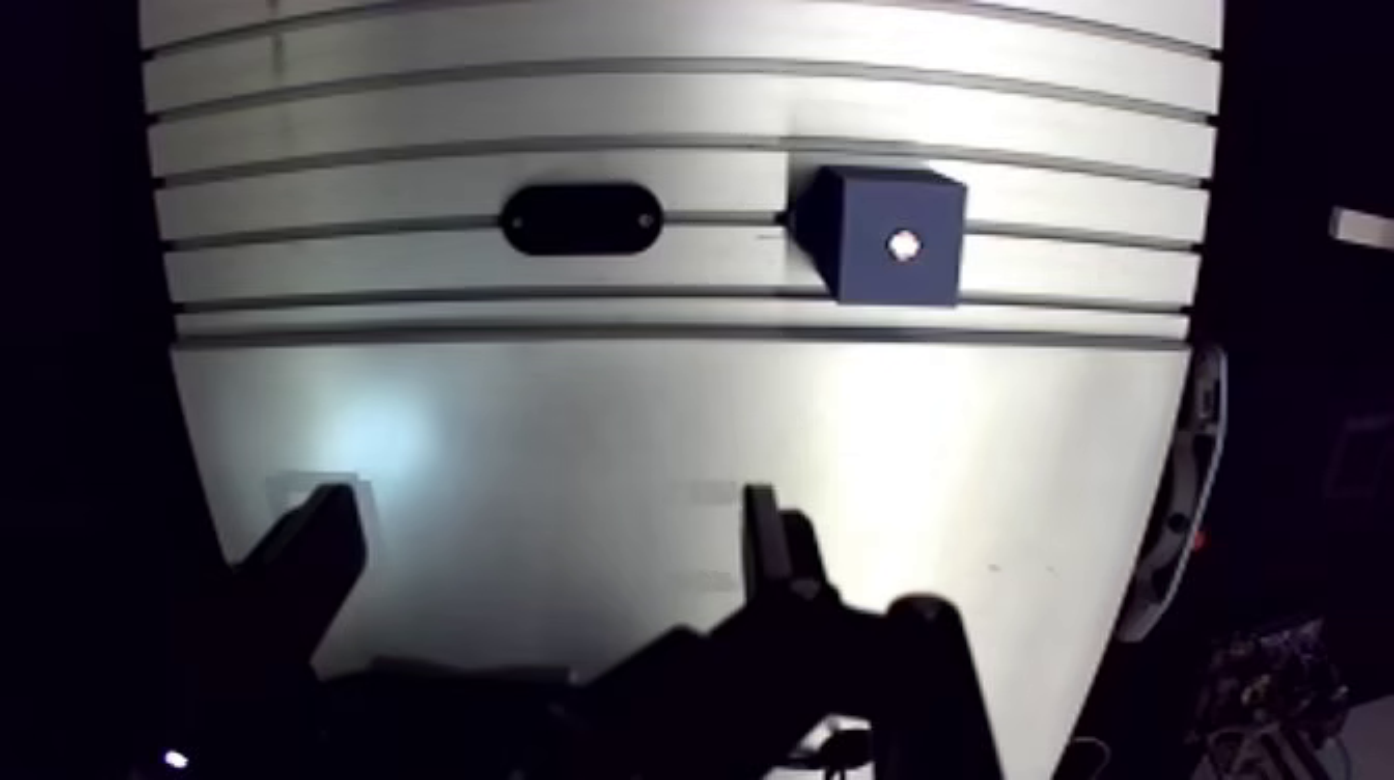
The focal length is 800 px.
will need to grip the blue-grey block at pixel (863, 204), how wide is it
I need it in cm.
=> 7.9 cm
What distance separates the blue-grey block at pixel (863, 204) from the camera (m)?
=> 0.433 m
